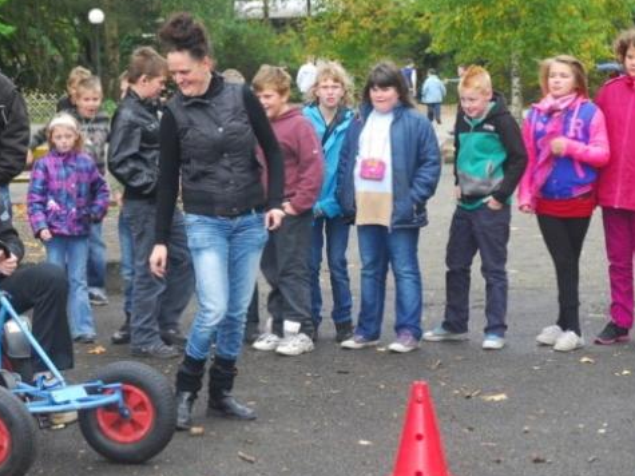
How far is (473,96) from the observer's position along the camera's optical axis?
966 centimetres

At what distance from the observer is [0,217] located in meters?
7.71

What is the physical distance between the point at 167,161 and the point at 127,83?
2.47m

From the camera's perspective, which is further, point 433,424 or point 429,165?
point 429,165

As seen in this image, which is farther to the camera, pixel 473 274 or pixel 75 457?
pixel 473 274

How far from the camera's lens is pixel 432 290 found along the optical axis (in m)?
12.1

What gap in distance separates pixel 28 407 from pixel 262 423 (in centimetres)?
147

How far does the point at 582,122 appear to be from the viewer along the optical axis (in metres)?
9.66

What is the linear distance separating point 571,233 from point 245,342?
2.16m

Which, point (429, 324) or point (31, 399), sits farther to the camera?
point (429, 324)

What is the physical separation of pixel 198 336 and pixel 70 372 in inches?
72.4

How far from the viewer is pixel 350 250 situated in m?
14.4

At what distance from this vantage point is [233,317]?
25.2 ft

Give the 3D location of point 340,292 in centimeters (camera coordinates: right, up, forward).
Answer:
(15, -35, 1016)

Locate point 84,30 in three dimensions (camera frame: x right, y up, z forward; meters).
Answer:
(-7.71, 6.90, 52.32)

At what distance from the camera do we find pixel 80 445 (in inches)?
289

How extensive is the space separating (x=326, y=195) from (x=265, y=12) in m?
56.5

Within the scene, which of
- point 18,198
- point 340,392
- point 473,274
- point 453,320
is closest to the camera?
point 340,392

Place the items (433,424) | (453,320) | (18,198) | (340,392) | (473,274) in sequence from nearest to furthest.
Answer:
(433,424) < (340,392) < (453,320) < (473,274) < (18,198)

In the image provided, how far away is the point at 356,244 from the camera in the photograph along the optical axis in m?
14.9

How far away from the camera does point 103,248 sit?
38.1 ft

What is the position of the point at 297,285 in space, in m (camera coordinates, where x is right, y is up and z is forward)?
(-0.12, -0.29, 9.82)

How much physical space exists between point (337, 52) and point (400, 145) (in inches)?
1626
